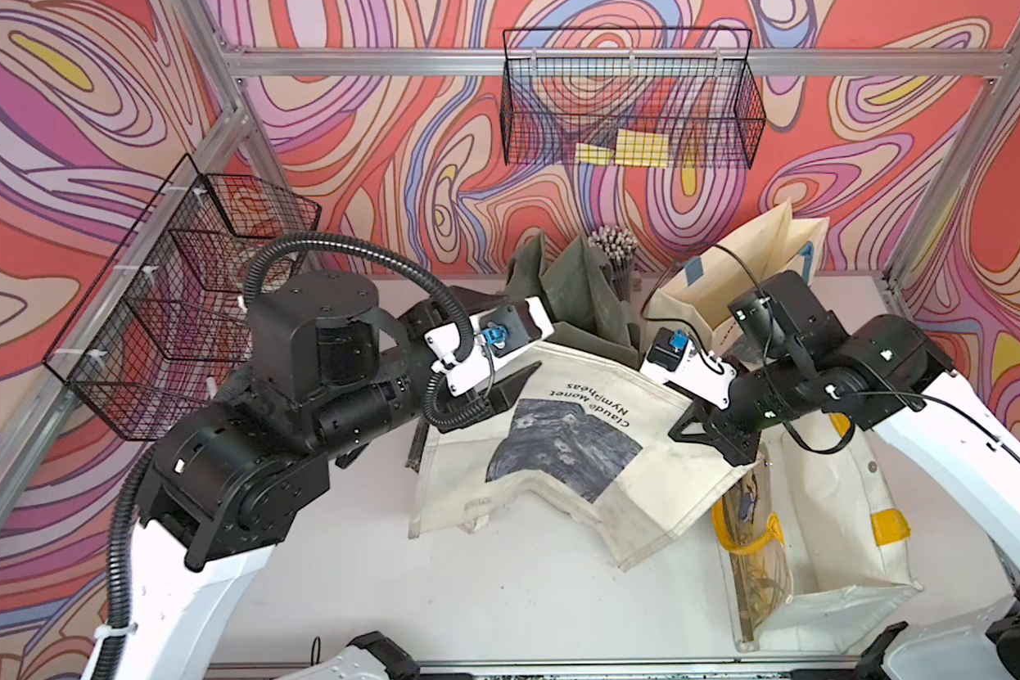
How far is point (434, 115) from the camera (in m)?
1.003
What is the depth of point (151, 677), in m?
0.341
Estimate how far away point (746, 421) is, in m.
0.576
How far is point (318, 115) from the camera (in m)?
0.993
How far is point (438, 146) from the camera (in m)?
1.055
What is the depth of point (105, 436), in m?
0.705
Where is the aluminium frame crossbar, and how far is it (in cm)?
(512, 65), 89.7 cm
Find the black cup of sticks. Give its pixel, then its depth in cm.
(615, 245), 101.9 cm
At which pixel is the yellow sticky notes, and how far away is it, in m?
(636, 147), 0.937 m
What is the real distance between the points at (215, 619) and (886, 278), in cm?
127.9
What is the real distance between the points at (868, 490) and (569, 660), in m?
0.444
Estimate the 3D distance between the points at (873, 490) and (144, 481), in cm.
71.7
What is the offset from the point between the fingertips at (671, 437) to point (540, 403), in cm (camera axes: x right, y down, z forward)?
-14.7, -3.8, 0.1
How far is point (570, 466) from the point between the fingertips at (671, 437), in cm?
16.5
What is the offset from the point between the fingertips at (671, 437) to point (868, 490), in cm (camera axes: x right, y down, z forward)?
24.7, 7.3, 5.3
